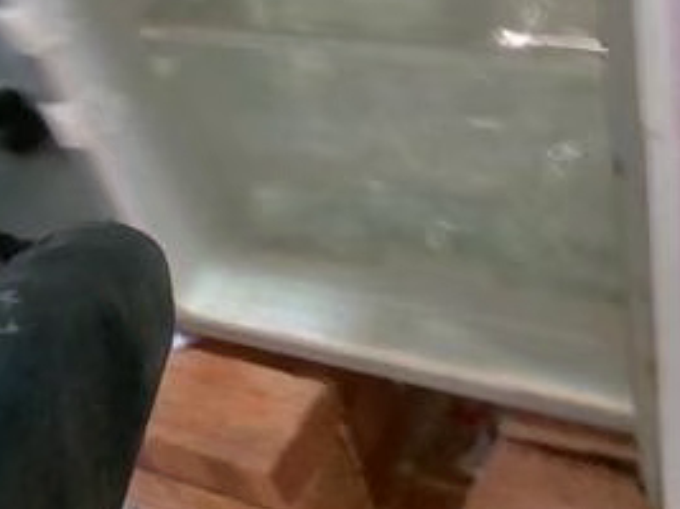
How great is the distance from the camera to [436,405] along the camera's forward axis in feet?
3.38

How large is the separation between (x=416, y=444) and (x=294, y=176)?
1.038ft

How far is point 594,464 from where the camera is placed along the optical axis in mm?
724

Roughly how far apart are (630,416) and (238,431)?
12.26 inches

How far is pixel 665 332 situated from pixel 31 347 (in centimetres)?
38.8

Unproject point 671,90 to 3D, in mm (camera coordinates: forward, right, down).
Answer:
(336, 110, -54)

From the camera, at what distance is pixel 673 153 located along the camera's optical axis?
35.7 cm

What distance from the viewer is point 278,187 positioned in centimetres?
85.3

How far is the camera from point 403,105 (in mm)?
723

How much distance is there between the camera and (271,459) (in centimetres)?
81.3

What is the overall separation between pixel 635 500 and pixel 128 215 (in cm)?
42.9

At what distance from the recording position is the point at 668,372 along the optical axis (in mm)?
445

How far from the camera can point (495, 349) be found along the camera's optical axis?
76.1cm

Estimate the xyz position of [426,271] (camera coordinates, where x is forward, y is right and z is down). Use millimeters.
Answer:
(833, 70, 13)

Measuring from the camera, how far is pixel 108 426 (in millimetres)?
85

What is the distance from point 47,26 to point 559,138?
0.35m

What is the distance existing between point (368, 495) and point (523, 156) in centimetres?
38.6

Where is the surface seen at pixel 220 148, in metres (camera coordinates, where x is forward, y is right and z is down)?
(0.848, -0.095, -0.085)
